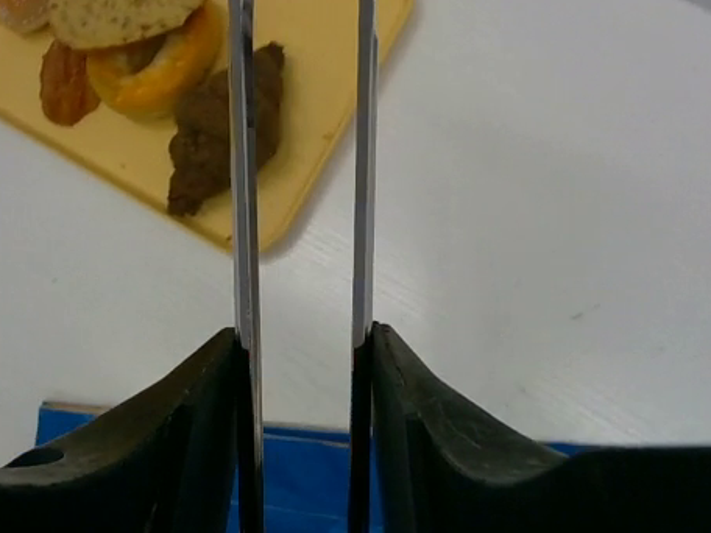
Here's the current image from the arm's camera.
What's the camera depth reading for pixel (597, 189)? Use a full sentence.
Looking through the camera, pixel (597, 189) is about 35.1 cm away.
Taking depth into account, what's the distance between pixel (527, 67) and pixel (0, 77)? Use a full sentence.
Pixel (527, 67) and pixel (0, 77) are 38.4 cm apart.
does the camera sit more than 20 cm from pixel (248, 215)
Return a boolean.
true
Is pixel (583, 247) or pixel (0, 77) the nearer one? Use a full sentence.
Depth-wise, of pixel (583, 247) and pixel (0, 77), the nearer is pixel (583, 247).
